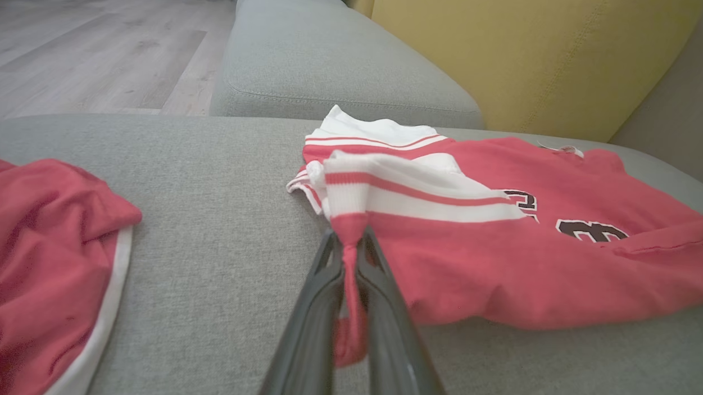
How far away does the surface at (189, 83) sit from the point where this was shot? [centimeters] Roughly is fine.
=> It's 119cm away.
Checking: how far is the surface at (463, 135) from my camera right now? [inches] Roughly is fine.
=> It's roughly 14in from the lens.
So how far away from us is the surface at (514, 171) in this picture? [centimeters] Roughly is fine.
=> 26cm, roughly.
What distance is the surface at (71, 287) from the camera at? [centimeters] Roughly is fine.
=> I'd estimate 11cm.
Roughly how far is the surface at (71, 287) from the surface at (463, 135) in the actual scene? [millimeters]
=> Estimated: 386mm.
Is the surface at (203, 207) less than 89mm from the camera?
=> No
